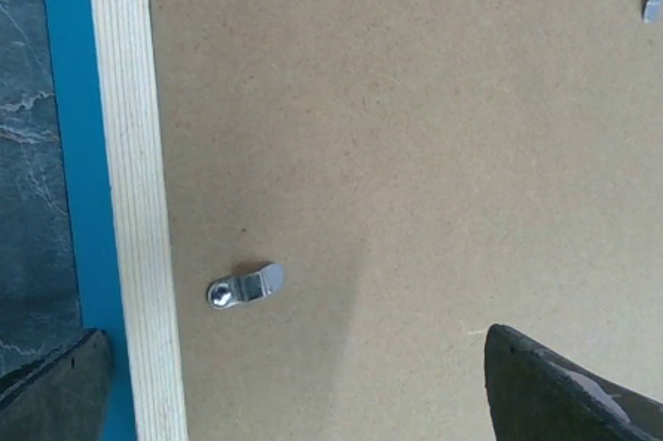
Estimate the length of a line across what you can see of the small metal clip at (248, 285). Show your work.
Real span ≈ 2.2 cm
Edges: (207, 298), (282, 276)
Apparent span = sqrt((282 - 207)^2 + (298 - 276)^2) = 78 px
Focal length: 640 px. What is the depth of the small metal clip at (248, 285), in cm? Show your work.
Depth = focal length * real span / apparent span = 640 * 2.2 / 78 = 18.1 cm
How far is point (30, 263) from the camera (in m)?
0.148
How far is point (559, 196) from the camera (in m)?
0.232
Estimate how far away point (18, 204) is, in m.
0.145
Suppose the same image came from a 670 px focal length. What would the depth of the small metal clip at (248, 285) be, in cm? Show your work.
Depth = focal length * real span / apparent span = 670 * 2.2 / 78 = 18.9 cm
